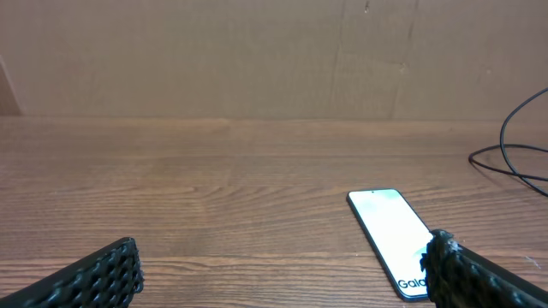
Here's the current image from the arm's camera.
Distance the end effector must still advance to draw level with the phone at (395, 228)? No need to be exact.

19 cm

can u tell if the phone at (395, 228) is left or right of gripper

right

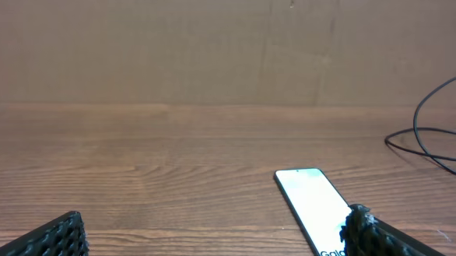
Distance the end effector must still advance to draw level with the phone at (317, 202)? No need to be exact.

19 cm

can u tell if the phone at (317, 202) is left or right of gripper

right

